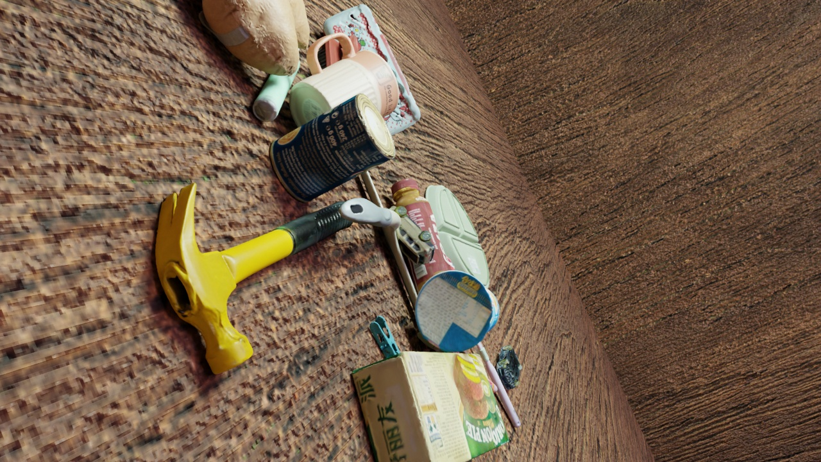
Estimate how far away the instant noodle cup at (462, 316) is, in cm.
75.8
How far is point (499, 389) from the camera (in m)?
0.93
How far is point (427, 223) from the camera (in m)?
0.81
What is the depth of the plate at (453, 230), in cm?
110.7
